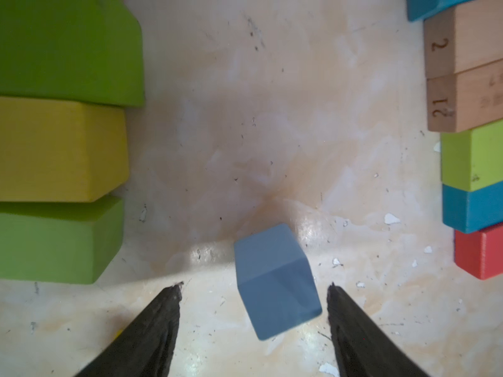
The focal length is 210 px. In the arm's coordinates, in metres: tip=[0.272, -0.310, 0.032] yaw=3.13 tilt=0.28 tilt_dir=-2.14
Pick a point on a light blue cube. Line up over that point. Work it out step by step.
Light blue cube: pixel (275, 280)
Going straight down, the gripper lands at: (249, 299)
Gap right in the image ≈ 0.009 m
Gap up in the image ≈ 0.016 m
Image right, in the arm's axes = (cos(yaw), sin(yaw)) = (cos(3.13), sin(3.13)) = (-1.000, 0.012)
Image up, in the arm's axes = (-sin(yaw), cos(yaw)) = (-0.012, -1.000)
Move = gap right × image right + gap up × image up = 0.009 × (-1.000, 0.012) + 0.016 × (-0.012, -1.000) = (-0.009, -0.016) m
New position = tip + move = (0.272, -0.310) + (-0.009, -0.016) = (0.263, -0.326) m
Length of the move = √((-0.009)² + (-0.016)²) = 0.018 m
Lined up before moving (within 0.02 m)? 0.018 < 0.02, so yes
